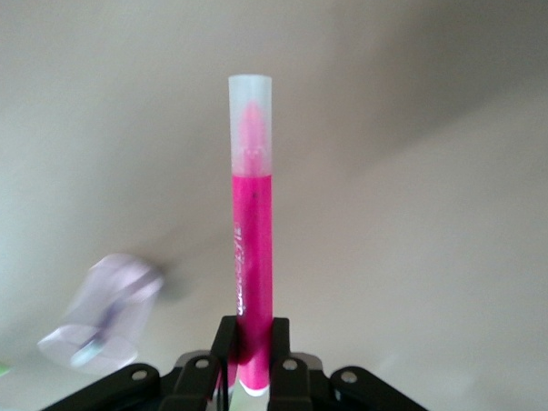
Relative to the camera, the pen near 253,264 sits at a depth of 14 cm.
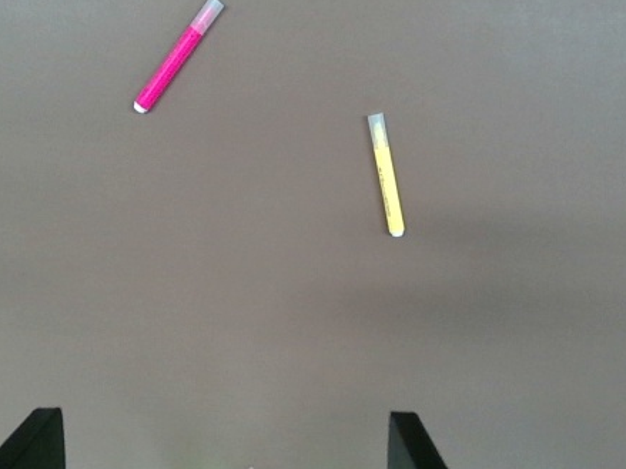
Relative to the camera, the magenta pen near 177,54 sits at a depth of 53 cm.
